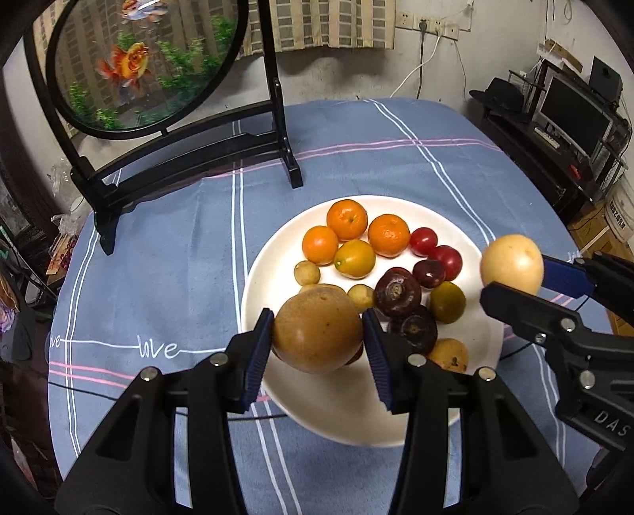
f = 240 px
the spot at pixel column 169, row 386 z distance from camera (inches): 2.5
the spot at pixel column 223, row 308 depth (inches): 9.4
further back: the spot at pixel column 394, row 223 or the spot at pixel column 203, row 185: spot at pixel column 203, row 185
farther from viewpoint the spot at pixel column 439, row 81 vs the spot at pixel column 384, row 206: spot at pixel column 439, row 81
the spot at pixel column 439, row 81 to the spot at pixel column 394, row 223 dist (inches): 42.8
